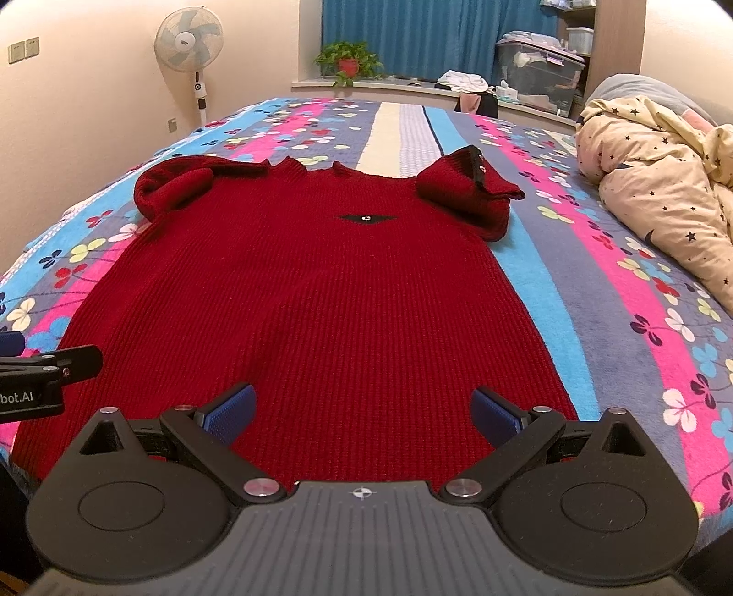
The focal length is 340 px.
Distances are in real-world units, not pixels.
Please compute the straight-line distance between point (x=524, y=334) and point (x=579, y=207). Tell me briefly.
=> Straight line: 0.572 metres.
Check if point (x=545, y=149) is closer to camera than point (x=484, y=273). Reply YES or NO.
=> NO.
From the camera, how far is point (x=579, y=207)? Tell me briefly.
=> Around 0.665 metres.
Give me the depth of point (x=351, y=15). Tell me briefly.
=> Somewhere near 1.907 metres.
What's the camera's distance to point (x=524, y=334)? Answer in a sentence.
=> It's 0.300 metres away.
Is the distance from the camera to point (x=370, y=28) greater than the distance to point (x=349, y=113)? Reply YES or NO.
=> YES.
Estimate, in the real 3D scene, the distance from point (x=484, y=273) to point (x=351, y=15). Answer in a sentence.
=> I'd say 2.671 metres.
